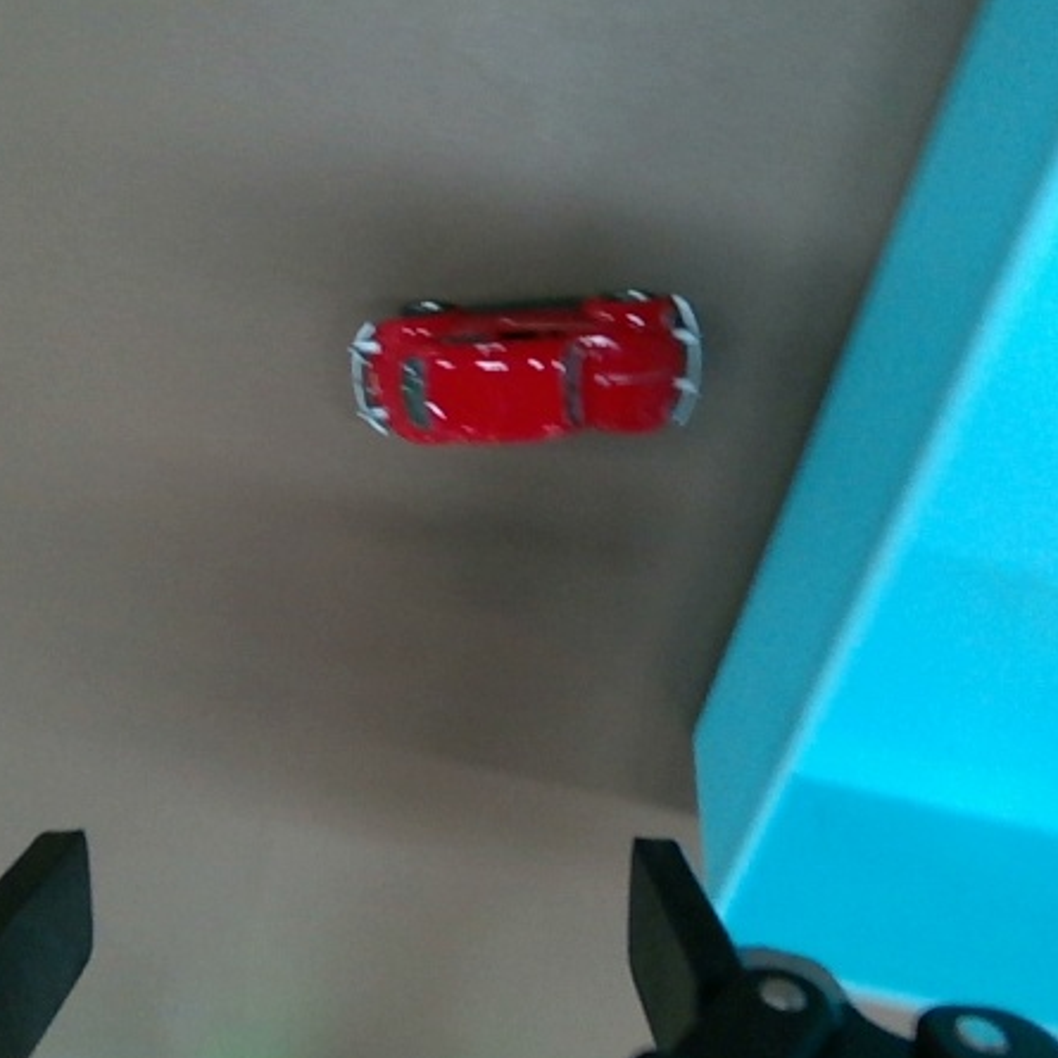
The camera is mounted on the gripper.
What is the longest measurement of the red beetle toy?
119 millimeters.
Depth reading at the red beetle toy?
About 301 millimeters.
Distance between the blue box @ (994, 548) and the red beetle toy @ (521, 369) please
Around 195 millimeters.
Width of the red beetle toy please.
I'd say 49 millimeters.
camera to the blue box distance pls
It's about 342 millimeters away.
